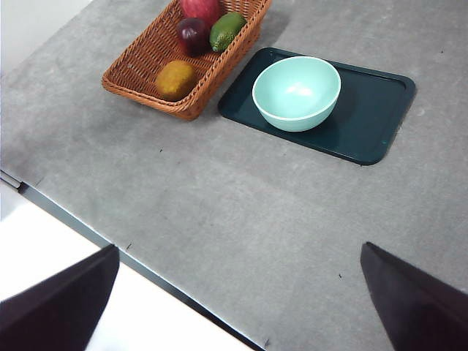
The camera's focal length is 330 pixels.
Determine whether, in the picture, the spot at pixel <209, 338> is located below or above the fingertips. below
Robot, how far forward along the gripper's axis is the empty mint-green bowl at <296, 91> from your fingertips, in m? 0.413 m
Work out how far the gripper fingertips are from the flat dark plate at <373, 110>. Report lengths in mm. 415 mm
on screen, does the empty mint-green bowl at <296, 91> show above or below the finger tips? above
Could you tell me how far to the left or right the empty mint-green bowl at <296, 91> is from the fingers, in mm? 87 mm right
